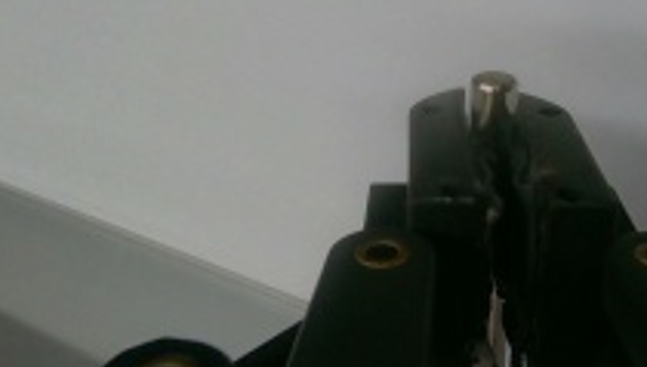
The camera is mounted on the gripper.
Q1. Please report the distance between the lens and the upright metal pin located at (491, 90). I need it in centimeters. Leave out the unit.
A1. 9.6

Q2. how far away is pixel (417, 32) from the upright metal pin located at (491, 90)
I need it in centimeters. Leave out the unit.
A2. 8.3

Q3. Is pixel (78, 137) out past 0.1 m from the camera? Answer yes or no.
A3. Yes.

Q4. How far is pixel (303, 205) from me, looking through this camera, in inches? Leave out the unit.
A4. 6.6

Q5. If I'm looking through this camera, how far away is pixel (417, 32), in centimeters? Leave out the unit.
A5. 17.5

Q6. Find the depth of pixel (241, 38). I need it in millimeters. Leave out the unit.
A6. 210

